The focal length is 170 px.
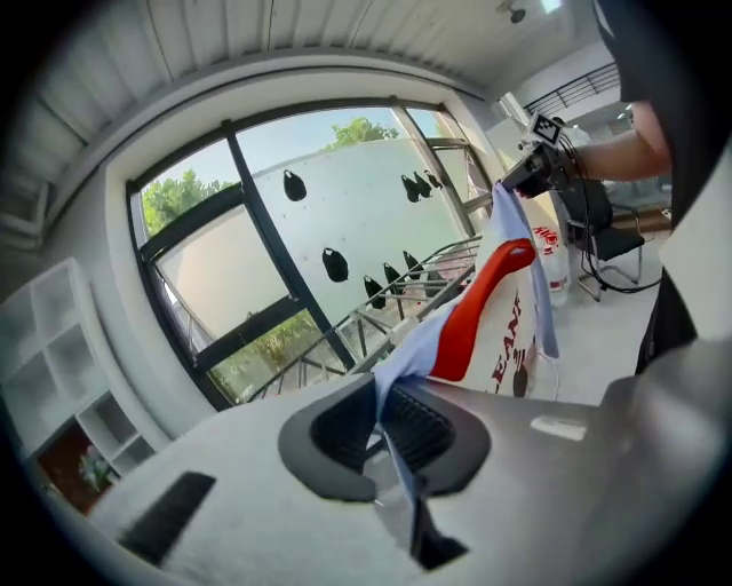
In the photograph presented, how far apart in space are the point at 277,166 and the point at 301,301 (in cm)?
102.6

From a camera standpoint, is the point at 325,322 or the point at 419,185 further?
the point at 419,185

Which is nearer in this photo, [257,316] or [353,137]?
[257,316]

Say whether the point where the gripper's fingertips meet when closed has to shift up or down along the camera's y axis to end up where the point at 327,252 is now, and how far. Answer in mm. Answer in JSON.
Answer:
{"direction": "up", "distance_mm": 306}

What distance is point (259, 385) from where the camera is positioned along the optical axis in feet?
3.298

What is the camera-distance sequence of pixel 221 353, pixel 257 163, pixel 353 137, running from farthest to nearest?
pixel 353 137 > pixel 257 163 > pixel 221 353

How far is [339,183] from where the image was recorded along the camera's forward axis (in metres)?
1.213

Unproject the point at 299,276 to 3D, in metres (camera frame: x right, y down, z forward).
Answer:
(-0.456, -0.074, 1.034)

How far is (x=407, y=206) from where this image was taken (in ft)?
4.713

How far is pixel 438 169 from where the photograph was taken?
1513mm

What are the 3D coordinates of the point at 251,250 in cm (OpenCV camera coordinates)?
(-81.5, -25.7, 101.6)

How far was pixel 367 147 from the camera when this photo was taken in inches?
51.45

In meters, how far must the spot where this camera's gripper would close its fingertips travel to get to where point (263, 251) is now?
1.229

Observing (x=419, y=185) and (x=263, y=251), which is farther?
(x=419, y=185)

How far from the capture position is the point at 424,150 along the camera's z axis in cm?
148.6

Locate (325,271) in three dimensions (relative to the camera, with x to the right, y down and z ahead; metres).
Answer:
(-0.323, -0.114, 1.176)

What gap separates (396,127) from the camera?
4.705ft

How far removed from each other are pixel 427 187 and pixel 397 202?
17.00 inches

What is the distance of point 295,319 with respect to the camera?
110.7cm

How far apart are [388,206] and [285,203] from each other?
2.643 feet

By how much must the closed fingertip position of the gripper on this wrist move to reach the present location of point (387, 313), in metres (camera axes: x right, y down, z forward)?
(0.109, 0.139, 1.207)

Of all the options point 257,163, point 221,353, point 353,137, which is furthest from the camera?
point 353,137

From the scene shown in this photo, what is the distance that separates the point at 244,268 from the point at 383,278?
39.63 inches

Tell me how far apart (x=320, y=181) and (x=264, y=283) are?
2.791ft

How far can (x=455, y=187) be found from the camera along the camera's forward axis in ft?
5.604

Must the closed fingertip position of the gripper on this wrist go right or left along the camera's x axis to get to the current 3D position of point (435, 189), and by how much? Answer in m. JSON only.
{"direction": "right", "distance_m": 0.636}

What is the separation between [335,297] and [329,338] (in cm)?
28.9
